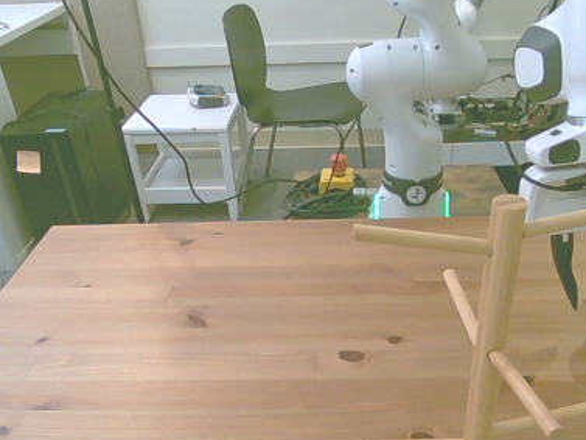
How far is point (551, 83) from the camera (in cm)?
65.4
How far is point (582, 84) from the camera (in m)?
0.617
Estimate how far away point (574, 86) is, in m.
0.630
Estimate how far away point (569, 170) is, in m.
0.638
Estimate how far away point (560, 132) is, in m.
0.645
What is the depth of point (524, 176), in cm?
66.7
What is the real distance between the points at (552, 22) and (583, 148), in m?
0.145
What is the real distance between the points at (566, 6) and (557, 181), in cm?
17.6
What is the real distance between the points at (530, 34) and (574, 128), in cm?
12.2
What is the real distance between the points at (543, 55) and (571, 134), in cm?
9.4
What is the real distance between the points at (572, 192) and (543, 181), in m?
0.037
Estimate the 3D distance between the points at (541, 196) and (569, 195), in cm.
2.9
